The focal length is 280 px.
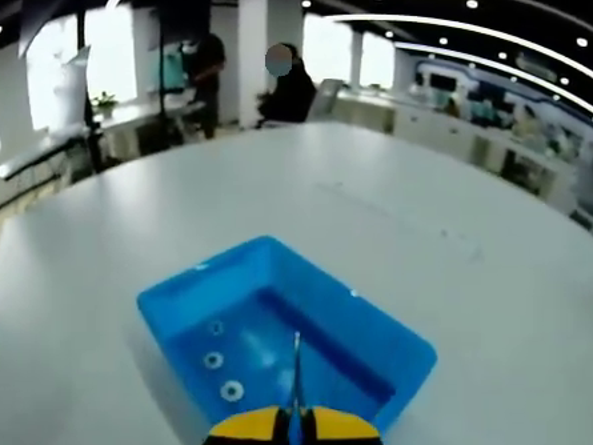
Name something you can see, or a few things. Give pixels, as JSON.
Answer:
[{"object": "tweezers", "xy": [297, 377]}]

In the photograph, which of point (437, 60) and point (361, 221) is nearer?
point (361, 221)

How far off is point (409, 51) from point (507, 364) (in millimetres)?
6407

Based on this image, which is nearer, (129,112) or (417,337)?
(417,337)

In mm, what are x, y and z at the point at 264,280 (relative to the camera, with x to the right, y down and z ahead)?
(-29, 52, 247)

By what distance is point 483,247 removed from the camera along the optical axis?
0.352 m

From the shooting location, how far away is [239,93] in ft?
12.978

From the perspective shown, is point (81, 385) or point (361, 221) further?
point (361, 221)

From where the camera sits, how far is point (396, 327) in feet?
0.521

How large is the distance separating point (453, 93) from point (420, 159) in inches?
189.00

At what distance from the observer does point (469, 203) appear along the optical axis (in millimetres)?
494

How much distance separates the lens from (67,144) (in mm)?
507

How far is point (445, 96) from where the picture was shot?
4298 mm

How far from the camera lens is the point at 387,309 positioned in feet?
0.794

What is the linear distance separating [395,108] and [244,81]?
226.4cm

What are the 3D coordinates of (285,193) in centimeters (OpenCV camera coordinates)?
(-1.7, -4.6, 45.3)

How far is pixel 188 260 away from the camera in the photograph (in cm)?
29.3

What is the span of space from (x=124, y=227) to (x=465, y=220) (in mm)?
539
